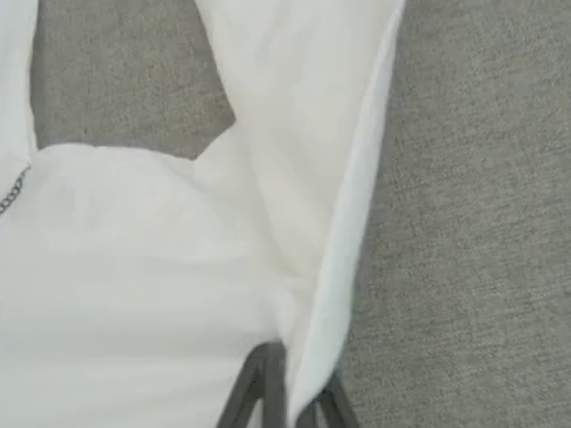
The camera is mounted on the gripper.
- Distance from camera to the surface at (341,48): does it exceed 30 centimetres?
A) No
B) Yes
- A)
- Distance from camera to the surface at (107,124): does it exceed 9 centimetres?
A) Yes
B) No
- A)
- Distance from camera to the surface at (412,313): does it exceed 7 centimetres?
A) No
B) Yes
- B)
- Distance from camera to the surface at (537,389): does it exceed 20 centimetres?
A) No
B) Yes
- A)
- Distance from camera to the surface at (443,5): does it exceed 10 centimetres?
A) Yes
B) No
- A)
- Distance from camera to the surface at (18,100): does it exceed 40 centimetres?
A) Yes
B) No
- B)
